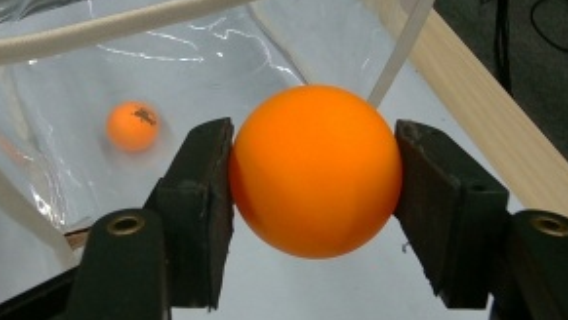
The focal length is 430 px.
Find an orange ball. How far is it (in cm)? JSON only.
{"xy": [315, 153], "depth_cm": 8.1}
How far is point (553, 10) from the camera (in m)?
1.522
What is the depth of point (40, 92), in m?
0.358
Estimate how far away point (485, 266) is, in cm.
7.3
